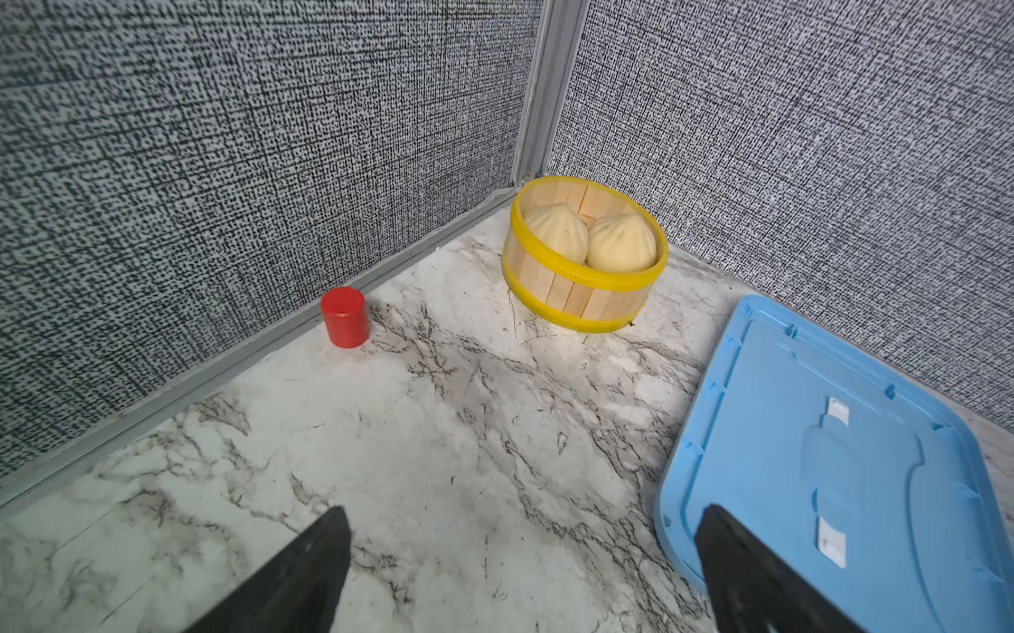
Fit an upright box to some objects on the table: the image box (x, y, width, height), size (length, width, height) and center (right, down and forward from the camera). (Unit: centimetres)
1. red cylinder: [321, 287, 48, 62]; [3.0, 2.4, 3.7]; [-12.3, 0.4, 27.8] cm

